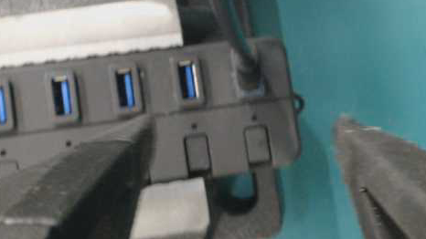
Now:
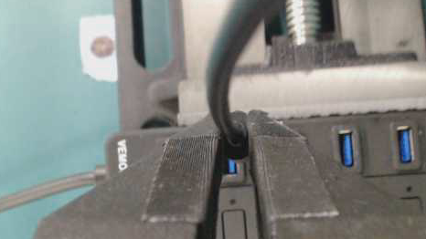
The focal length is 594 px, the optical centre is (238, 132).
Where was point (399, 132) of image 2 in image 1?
[120, 76]
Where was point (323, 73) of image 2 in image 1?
[36, 18]
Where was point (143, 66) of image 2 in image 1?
out of view
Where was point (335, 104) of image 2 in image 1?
[51, 50]
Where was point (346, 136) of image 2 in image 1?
[63, 83]
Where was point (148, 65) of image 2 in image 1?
out of view
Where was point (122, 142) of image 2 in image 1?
out of view
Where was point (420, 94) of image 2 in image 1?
[143, 34]
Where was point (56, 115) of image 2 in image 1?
out of view
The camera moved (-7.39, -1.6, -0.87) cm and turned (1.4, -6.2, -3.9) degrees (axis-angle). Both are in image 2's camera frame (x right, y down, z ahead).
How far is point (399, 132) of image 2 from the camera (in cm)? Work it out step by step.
Same point in image 1: (120, 76)
Lens distortion: small
Corrected for the turn = (120, 76) rotated by (-1.4, 6.2, 3.9) degrees = (189, 86)
Disparity in x = 189 − 399 = -210 px
Pixels from centre = 189 − 238 = -49 px
Depth = (focal length × move right − pixels from centre × move ahead) ÷ disparity = (594 × (-7.39) − (-49) × (-0.87)) ÷ (-210) = (-4389.66 − 42.63) ÷ (-210) = -4432.29 ÷ (-210) = 21.1 cm
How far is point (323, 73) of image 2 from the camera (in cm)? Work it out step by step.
Same point in image 1: (36, 18)
Lens distortion: small
Corrected for the turn = (36, 18) rotated by (-1.4, 6.2, 3.9) degrees = (113, 25)
Disparity in x = 113 − 323 = -210 px
Pixels from centre = 113 − 238 = -125 px
Depth = (focal length × move right − pixels from centre × move ahead) ÷ disparity = (594 × (-7.39) − (-125) × (-0.87)) ÷ (-210) = (-4389.66 − 108.75) ÷ (-210) = -4498.41 ÷ (-210) = 21.4 cm
